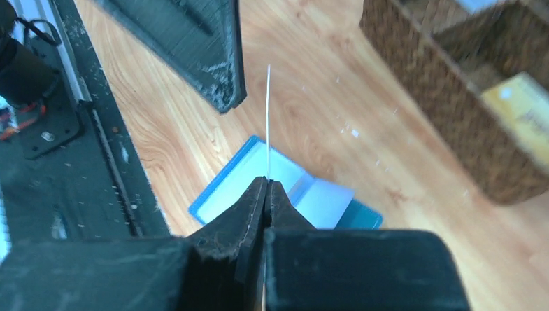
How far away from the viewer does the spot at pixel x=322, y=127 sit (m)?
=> ~0.320 m.
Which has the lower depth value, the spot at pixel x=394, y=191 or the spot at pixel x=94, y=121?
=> The spot at pixel x=394, y=191.
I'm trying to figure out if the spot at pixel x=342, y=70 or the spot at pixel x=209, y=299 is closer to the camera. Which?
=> The spot at pixel x=209, y=299.
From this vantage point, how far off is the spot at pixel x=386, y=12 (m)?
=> ~0.293 m.
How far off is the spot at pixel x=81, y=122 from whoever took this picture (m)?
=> ~0.361 m.
